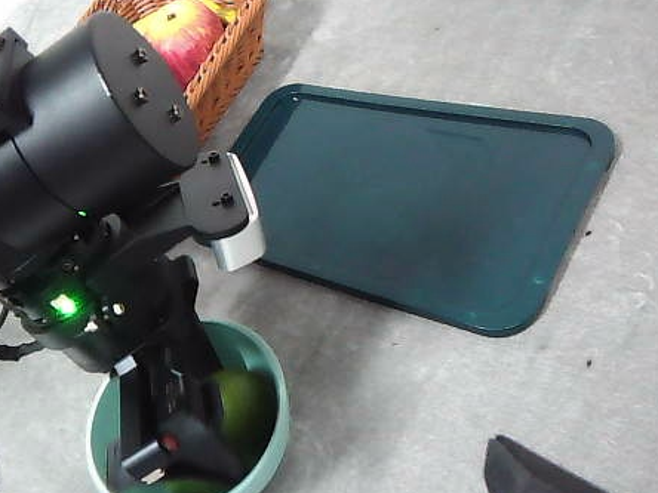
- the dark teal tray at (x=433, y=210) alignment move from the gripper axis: 0.126 m to the right and 0.032 m down
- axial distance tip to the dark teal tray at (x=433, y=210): 0.324 m
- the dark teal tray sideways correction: 0.126 m to the right
